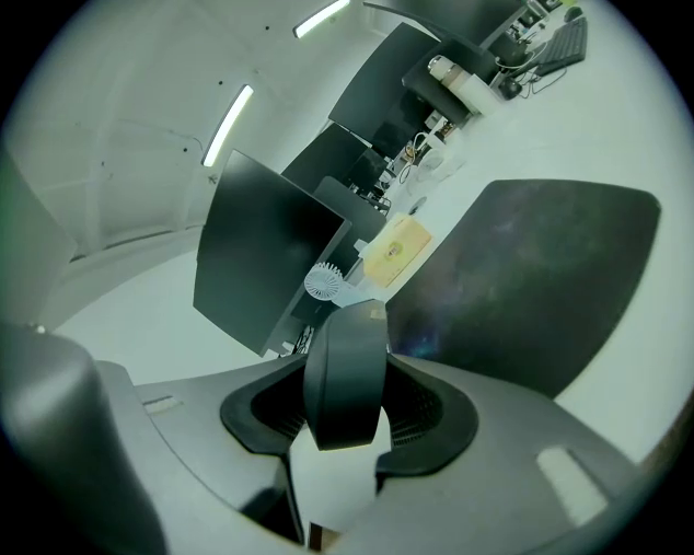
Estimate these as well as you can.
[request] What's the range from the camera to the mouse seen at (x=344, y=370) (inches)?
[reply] 2.9 in
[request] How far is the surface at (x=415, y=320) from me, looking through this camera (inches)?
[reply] 7.0 in
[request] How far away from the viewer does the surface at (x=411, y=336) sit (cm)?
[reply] 17.0 cm
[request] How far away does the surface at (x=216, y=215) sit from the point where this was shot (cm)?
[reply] 32.5 cm
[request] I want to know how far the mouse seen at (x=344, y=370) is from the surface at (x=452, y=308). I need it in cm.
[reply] 12.3 cm
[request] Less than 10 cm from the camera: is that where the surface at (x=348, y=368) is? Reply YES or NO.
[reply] YES
